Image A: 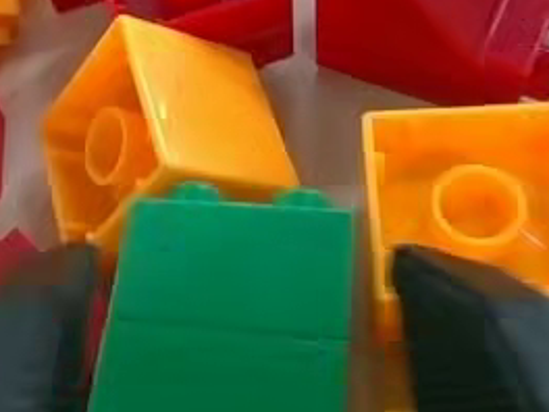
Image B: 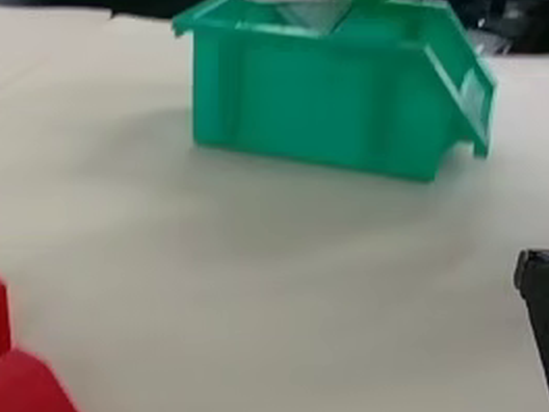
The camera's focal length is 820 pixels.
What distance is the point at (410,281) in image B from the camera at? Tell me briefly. Roughly 0.355 metres.
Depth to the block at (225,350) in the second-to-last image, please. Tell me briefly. About 0.097 metres.
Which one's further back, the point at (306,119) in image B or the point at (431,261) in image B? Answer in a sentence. The point at (306,119) in image B sits farther back.
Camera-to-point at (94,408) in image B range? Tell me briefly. 0.261 metres or so.
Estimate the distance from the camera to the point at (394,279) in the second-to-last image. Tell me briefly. Looks like 0.109 metres.
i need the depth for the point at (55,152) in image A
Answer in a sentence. It's roughly 0.137 metres from the lens.
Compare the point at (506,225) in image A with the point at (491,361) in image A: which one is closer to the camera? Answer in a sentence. The nearer one is the point at (491,361) in image A.
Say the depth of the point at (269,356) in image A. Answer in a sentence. The camera is 0.096 metres from the point at (269,356) in image A.
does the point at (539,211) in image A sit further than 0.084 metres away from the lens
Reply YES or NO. YES.
